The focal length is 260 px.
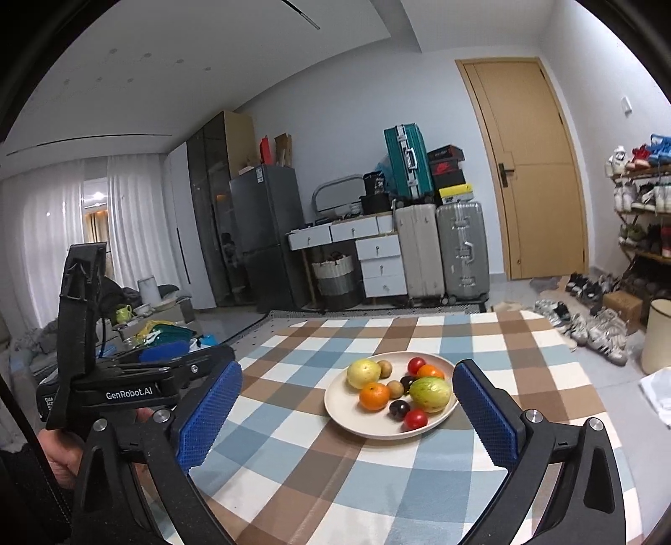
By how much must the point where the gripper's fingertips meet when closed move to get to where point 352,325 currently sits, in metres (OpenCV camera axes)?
(0.009, 0.045, 0.451)

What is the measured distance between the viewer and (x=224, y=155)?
80.27 inches

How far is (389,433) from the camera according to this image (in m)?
0.25

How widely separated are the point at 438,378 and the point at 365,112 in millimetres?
2274

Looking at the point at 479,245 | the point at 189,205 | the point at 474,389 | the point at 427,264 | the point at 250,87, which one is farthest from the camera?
the point at 189,205

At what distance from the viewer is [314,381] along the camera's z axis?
1.251 ft

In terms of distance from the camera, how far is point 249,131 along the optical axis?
2.20 meters

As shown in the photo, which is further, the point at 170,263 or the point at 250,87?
the point at 170,263

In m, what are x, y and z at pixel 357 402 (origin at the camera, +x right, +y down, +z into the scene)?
(0.013, 0.145, 0.311)

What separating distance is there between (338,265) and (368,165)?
899 mm

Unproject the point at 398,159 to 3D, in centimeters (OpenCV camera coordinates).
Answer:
(35.4, -91.5, 160.7)

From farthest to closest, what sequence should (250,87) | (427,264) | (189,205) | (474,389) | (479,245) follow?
(189,205)
(250,87)
(427,264)
(479,245)
(474,389)

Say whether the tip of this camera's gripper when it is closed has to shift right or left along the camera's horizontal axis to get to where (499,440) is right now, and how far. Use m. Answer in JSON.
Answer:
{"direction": "right", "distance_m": 0.046}

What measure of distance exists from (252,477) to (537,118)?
2.53 metres

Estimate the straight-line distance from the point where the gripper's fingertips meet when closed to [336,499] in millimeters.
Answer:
156

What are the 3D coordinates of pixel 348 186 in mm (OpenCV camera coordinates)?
(7, -879, 2067)

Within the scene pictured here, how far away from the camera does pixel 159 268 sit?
2.50 meters

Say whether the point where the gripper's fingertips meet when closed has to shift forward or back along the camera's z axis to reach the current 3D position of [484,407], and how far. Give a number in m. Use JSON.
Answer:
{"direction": "back", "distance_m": 0.057}

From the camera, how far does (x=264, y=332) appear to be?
6.132 ft

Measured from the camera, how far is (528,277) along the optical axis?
1.75 meters

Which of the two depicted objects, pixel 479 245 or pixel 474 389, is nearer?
pixel 474 389

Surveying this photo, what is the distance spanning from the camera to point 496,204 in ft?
5.61

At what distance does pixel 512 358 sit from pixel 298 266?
6.641 ft

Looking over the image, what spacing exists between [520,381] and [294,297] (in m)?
2.01

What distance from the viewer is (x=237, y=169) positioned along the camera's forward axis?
210.1 cm

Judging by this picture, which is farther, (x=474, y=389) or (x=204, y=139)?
(x=204, y=139)

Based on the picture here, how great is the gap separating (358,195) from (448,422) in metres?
2.04
